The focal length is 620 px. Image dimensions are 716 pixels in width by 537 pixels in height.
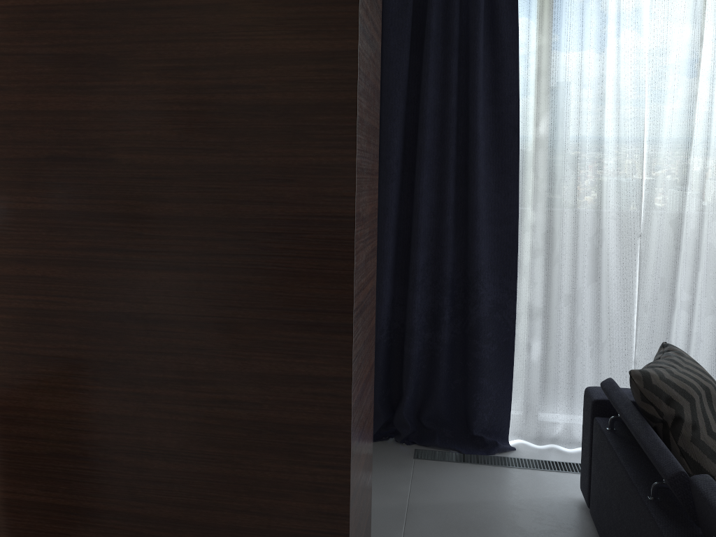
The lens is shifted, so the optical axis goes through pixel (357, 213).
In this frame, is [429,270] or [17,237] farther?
[429,270]

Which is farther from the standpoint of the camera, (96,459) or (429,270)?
(429,270)

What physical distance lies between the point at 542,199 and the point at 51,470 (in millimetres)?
2416

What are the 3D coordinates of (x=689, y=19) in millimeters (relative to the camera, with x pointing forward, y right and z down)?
(2979, 1600, -933)

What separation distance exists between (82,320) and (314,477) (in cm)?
77

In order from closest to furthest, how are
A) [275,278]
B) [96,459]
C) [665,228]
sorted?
[275,278] → [96,459] → [665,228]

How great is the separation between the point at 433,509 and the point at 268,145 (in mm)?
1817

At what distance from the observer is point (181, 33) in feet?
5.32

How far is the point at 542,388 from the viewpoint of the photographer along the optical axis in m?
3.19

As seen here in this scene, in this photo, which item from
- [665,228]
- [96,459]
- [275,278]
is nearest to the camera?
[275,278]

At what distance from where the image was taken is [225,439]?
65.5 inches

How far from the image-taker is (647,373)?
211 cm

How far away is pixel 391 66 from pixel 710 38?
1548 millimetres

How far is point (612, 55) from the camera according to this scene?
3069 millimetres

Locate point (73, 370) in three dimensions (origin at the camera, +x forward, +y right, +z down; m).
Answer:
(1.72, -0.79, 0.44)

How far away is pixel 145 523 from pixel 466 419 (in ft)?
6.32

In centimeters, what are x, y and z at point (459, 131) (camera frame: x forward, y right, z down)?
(317, 52, -42)

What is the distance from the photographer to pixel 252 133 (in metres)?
1.61

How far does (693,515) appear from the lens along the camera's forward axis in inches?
66.5

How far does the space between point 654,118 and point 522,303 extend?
3.69 feet

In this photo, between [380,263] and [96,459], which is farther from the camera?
[380,263]

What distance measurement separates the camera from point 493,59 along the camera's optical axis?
3.10 meters

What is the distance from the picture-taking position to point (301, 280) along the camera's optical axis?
1606mm
